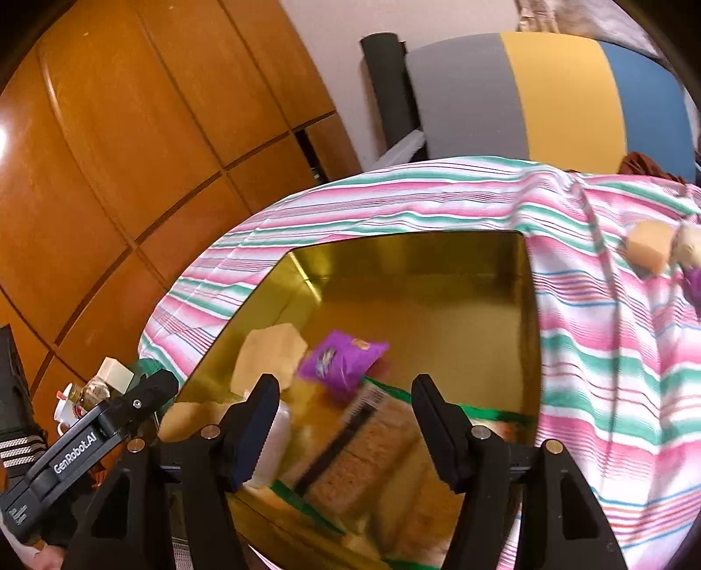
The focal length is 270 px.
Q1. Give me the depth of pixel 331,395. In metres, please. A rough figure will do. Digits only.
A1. 0.22

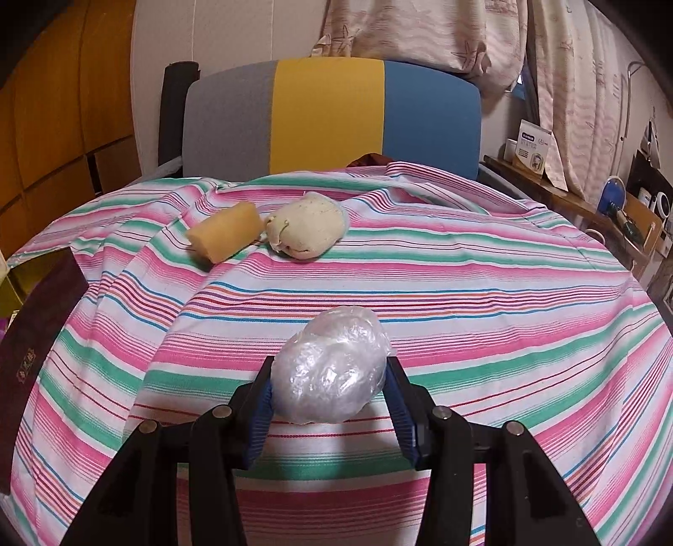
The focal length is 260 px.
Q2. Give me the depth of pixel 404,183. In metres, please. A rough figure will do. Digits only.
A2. 0.33

